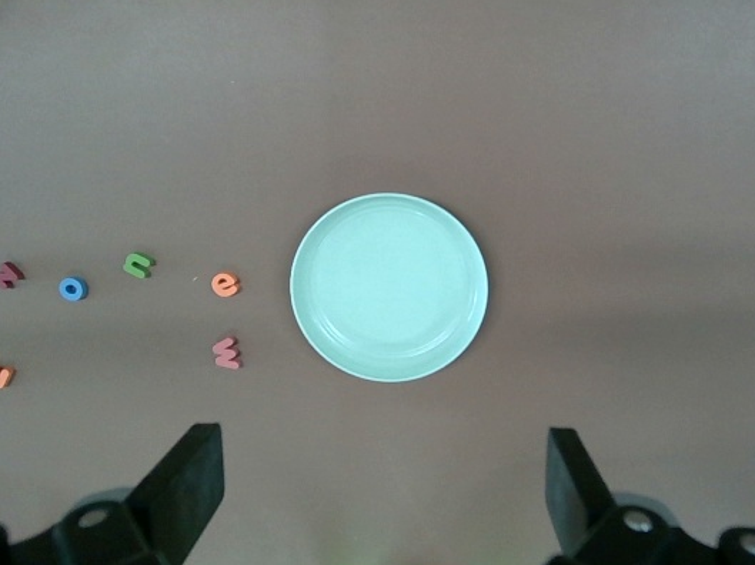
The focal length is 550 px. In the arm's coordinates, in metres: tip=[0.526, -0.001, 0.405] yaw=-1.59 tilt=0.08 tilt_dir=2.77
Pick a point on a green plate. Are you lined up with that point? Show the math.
Green plate: at (390, 287)
Going straight down, the gripper lands at: (421, 223)
Offset right in the image ≈ -0.034 m
Offset up in the image ≈ -0.068 m
Image right, in the arm's axes = (cos(yaw), sin(yaw)) = (cos(-1.59), sin(-1.59)) = (-0.019, -1.000)
Image up, in the arm's axes = (-sin(yaw), cos(yaw)) = (1.000, -0.019)
Move = offset right · image right + offset up · image up = -0.034 · (-0.019, -1.000) + (-0.068) · (1.000, -0.019) = (-0.067, 0.035) m
Goal = tip + move = (0.526, -0.001) + (-0.067, 0.035) = (0.459, 0.034) m
Distance to move = √((-0.067)² + 0.035²) = 0.076 m
Lined up (within 0.02 m)? 0.076 ≥ 0.02, so no
